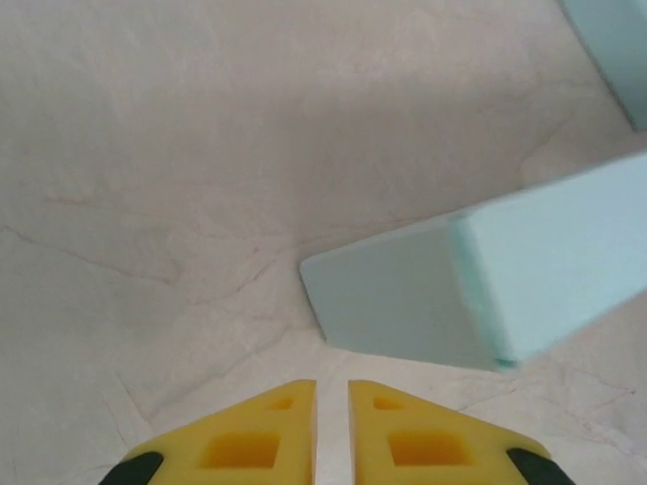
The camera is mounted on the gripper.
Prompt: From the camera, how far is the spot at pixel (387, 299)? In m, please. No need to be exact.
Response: 0.15 m

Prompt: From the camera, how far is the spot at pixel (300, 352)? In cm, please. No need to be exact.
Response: 20 cm

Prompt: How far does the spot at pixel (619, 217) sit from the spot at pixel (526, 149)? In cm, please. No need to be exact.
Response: 15 cm

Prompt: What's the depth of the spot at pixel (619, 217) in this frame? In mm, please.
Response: 137 mm

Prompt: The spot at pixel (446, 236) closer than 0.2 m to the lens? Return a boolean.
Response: True

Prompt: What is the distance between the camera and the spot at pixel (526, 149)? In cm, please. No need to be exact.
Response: 28 cm

